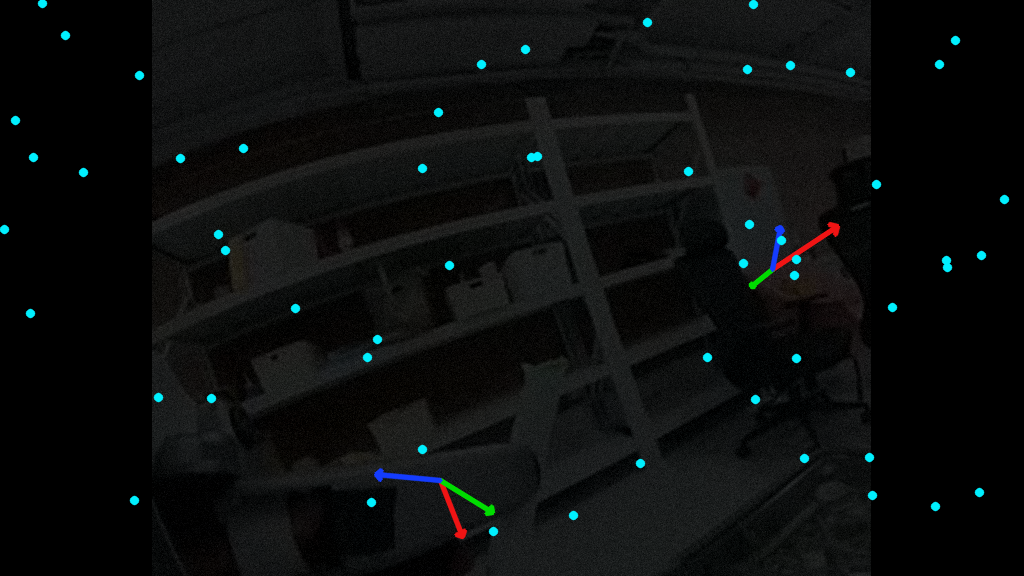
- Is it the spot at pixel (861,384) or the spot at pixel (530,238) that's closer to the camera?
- The spot at pixel (861,384).
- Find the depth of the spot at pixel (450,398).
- 2.51 m.
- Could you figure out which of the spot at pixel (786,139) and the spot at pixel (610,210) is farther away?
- The spot at pixel (786,139).
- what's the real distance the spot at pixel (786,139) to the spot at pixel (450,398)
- 3.66 m.
